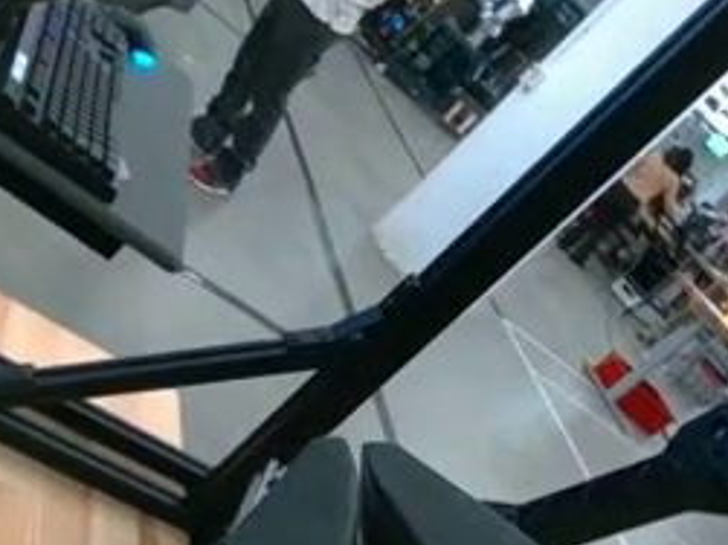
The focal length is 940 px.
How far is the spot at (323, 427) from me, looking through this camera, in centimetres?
roughly 72.3 cm
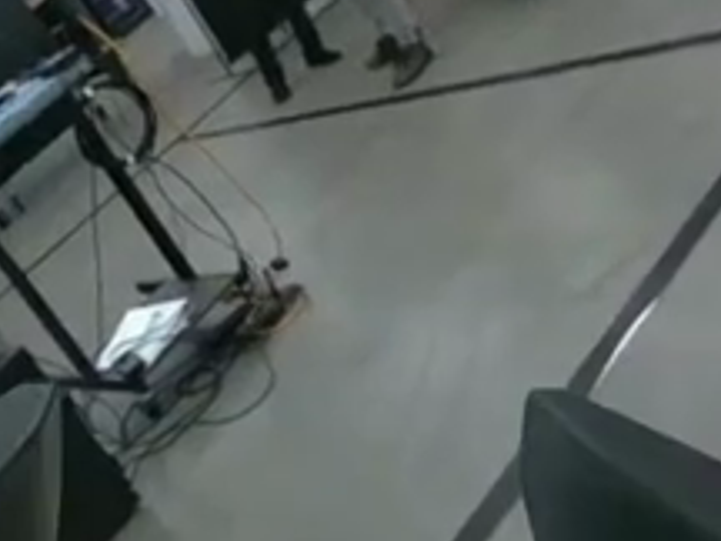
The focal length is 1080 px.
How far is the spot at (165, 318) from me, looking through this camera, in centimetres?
roughly 371.5 cm
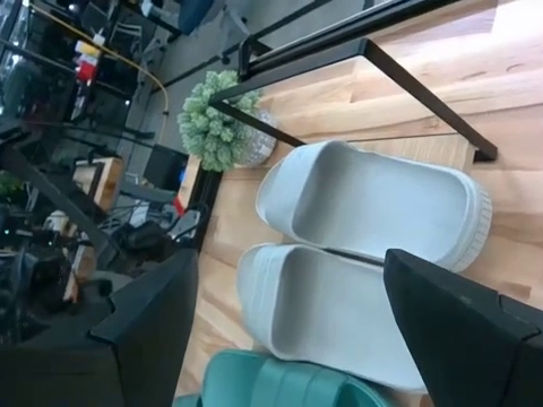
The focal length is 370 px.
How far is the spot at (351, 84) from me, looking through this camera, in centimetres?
roughly 47.8 cm
